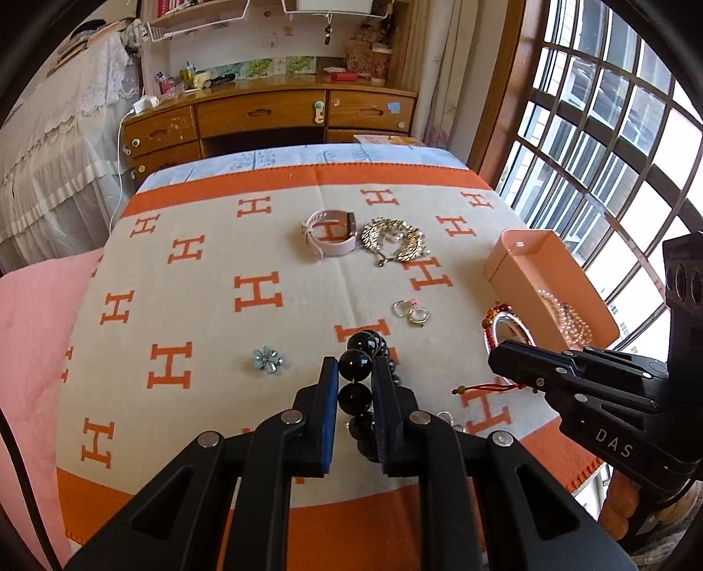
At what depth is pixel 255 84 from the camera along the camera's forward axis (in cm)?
77.3

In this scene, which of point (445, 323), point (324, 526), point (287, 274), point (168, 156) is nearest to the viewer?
point (324, 526)

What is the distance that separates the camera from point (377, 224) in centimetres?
31.3

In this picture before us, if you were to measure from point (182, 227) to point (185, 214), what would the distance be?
0.032 m

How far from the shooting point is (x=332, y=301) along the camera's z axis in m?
0.247

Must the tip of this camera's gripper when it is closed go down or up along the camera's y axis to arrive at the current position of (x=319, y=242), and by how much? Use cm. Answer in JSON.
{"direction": "up", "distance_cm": 9.1}

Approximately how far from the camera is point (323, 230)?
308 mm

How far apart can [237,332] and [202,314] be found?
0.142ft

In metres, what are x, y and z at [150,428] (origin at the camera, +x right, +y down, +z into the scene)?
(-0.161, 0.106, 0.155)

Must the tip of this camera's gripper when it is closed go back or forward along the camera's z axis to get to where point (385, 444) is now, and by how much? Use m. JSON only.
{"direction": "back", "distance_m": 0.063}

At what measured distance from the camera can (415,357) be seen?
0.718 feet

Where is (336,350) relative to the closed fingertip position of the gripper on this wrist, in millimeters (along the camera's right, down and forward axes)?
(-10, 8, 87)

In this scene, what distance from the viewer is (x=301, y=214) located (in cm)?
32.4

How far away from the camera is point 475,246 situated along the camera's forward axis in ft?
1.046

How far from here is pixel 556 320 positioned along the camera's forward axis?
25.3 cm

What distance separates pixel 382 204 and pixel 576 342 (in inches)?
12.16

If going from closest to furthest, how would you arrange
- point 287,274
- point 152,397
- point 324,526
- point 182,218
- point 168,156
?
point 324,526 → point 152,397 → point 287,274 → point 182,218 → point 168,156

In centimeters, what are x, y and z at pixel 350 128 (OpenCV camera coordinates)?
(0.2, -64.9, 88.8)

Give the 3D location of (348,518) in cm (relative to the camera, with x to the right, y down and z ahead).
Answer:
(-0.1, 14.9, 13.8)

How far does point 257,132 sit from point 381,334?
993 millimetres

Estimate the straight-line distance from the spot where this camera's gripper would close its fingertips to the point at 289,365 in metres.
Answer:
0.091

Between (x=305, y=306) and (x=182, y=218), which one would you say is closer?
(x=305, y=306)

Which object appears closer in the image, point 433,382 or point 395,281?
point 433,382

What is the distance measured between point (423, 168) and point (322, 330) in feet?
1.252

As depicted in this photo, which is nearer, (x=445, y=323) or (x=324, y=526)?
(x=324, y=526)

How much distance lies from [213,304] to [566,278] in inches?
16.61

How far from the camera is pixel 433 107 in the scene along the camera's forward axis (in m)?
0.828
